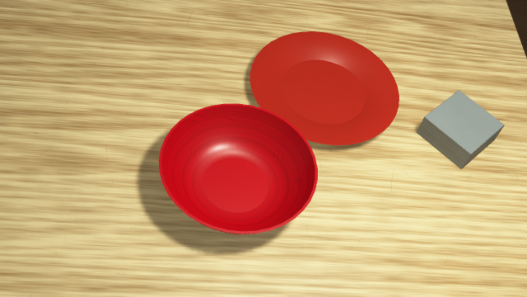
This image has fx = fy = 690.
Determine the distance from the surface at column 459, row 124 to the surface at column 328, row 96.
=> 16.3 cm
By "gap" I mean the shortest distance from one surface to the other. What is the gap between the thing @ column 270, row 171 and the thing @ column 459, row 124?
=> 16.2 cm
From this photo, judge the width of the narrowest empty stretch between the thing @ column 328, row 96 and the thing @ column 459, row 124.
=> 3.1 cm
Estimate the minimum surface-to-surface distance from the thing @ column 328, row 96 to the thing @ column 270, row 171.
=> 2.1 cm
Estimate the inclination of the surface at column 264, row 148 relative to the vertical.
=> 52°
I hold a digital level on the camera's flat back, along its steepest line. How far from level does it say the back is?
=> 38°
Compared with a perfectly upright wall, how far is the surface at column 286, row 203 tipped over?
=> 49°
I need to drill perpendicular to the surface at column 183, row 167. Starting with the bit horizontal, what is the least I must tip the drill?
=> 51°
